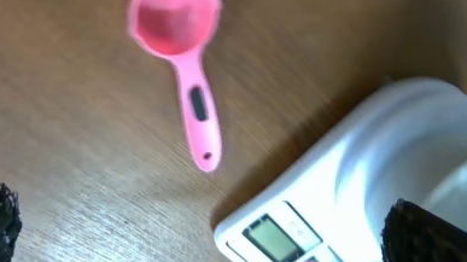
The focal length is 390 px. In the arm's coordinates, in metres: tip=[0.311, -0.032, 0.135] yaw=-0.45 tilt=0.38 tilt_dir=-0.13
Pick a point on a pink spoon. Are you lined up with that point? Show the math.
Pink spoon: at (174, 1)
Going straight down, the gripper lands at: (115, 58)
Offset right in the image ~ 0.032 m
Offset up in the image ~ 0.032 m
Image right, in the arm's axes = (cos(yaw), sin(yaw)) = (cos(-0.45), sin(-0.45)) = (0.900, -0.435)
Image up, in the arm's axes = (-sin(yaw), cos(yaw)) = (0.435, 0.900)
Move = offset right * image right + offset up * image up = 0.032 * (0.900, -0.435) + 0.032 * (0.435, 0.900) = (0.043, 0.015) m
Target = tip + move = (0.311, -0.032) + (0.043, 0.015) = (0.354, -0.017) m
Length of the move = sqrt(0.043**2 + 0.015**2) = 0.046 m
Lined up (within 0.02 m)? 0.046 >= 0.02, so no
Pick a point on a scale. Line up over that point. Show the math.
Scale: at (407, 150)
Going straight down, the gripper lands at: (115, 58)
Offset right in the image ~ 0.189 m
Offset up in the image ~ -0.072 m
Image right, in the arm's axes = (cos(yaw), sin(yaw)) = (cos(-0.45), sin(-0.45)) = (0.900, -0.435)
Image up, in the arm's axes = (-sin(yaw), cos(yaw)) = (0.435, 0.900)
Move = offset right * image right + offset up * image up = 0.189 * (0.900, -0.435) + (-0.072) * (0.435, 0.900) = (0.139, -0.147) m
Target = tip + move = (0.311, -0.032) + (0.139, -0.147) = (0.450, -0.179) m
Length of the move = sqrt(0.139**2 + (-0.147)**2) = 0.202 m
Lined up already (within 0.02 m)? 0.202 >= 0.02, so no
